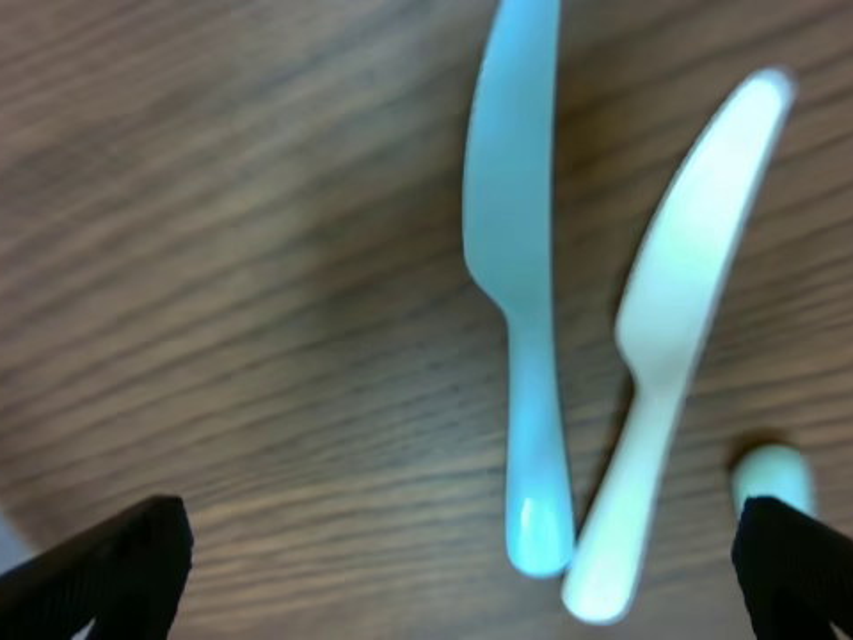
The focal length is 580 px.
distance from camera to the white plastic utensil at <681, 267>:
6 in
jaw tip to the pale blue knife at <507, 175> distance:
3 in
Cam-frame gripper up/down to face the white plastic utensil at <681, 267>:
up
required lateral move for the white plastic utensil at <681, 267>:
right
